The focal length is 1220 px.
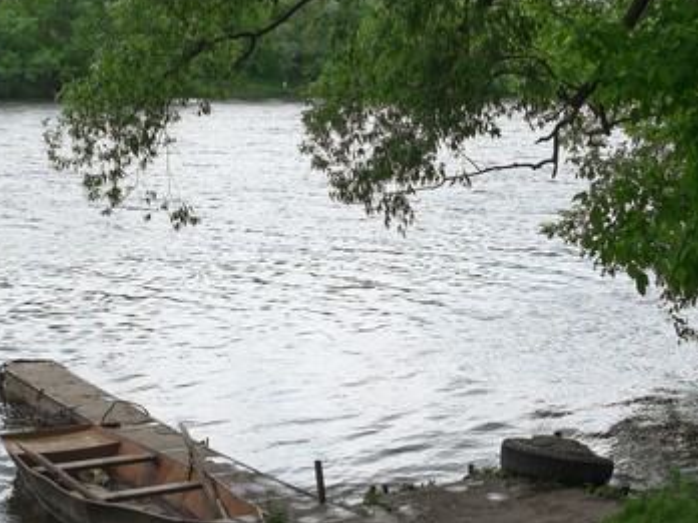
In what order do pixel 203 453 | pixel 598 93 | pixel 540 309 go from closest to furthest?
1. pixel 598 93
2. pixel 203 453
3. pixel 540 309

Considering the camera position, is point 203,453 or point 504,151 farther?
point 504,151

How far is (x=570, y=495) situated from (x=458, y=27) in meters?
6.75

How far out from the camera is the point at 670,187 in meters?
9.17

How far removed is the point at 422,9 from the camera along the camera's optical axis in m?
9.99

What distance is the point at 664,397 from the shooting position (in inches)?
815

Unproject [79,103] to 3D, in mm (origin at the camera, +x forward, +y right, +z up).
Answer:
(11958, -2603, 1529)

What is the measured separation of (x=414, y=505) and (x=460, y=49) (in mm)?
6755

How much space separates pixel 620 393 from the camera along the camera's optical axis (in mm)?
21228

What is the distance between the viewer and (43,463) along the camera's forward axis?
1573 cm

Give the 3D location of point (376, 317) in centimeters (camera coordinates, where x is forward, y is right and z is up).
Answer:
(2764, 62, -127)

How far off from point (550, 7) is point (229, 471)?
8439 mm

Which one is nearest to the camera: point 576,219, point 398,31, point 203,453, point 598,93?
point 598,93

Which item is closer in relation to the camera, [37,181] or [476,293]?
[476,293]

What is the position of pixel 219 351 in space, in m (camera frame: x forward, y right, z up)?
(24.96, -2.63, -1.84)

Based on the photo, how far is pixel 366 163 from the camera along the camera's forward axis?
12.7 m

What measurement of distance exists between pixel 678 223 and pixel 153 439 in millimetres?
10325

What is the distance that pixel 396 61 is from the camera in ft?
37.8

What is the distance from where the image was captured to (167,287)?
103ft

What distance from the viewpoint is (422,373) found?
23009 mm

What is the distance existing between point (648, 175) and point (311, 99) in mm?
5239

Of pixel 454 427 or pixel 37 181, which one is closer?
pixel 454 427

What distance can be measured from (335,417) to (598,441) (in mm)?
4589
